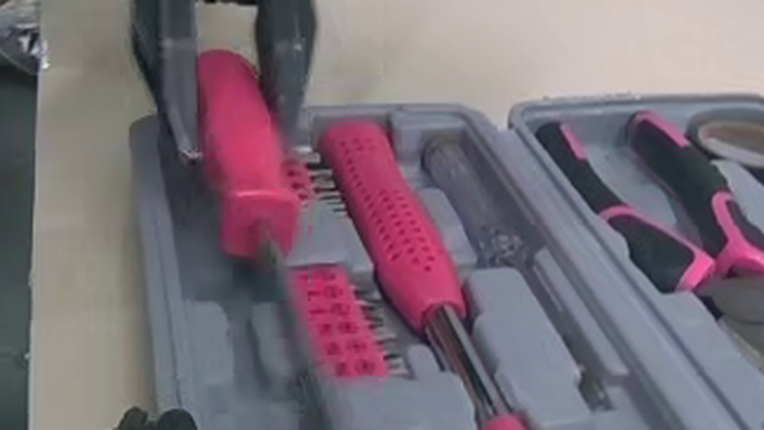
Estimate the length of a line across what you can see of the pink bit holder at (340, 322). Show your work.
True span ≈ 1.6 cm
Opposite edges: (308, 333), (364, 315)
Span in pixels = sqrt((364 - 308)^2 + (333 - 315)^2) = 59 px
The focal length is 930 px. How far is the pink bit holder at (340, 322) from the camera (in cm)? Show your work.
Distance from the camera = focal length * true span / span in pixels = 930 * 1.6 / 59 = 25.2 cm
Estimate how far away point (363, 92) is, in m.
0.388
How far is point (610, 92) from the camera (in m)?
0.416
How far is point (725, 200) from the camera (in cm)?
30.6
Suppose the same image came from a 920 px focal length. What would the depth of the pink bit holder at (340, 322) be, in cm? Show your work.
Distance from the camera = focal length * true span / span in pixels = 920 * 1.6 / 59 = 24.9 cm
